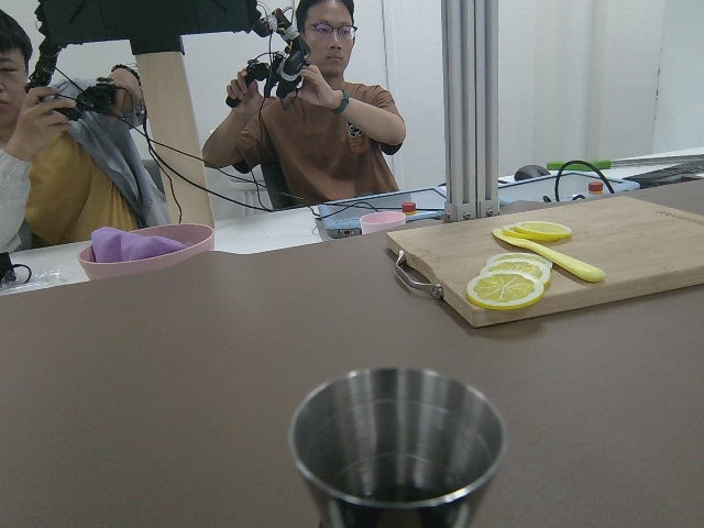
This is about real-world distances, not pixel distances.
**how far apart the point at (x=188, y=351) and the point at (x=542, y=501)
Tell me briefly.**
Just about 0.282 meters.

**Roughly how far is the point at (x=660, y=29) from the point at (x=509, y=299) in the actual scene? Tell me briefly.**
Estimated: 2.294 meters.

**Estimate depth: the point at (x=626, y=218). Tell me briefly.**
The depth is 0.574 meters.

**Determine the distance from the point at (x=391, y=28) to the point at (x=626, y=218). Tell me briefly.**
Estimated: 2.210 meters.

